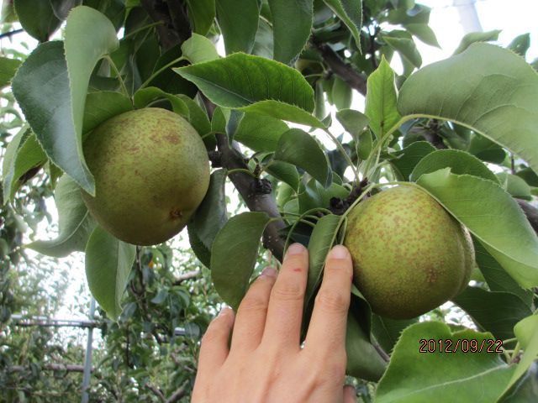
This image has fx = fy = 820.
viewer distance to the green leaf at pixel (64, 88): 20.0 inches
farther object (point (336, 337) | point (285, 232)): point (285, 232)
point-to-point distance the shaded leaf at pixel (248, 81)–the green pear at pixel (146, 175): 3.5 inches
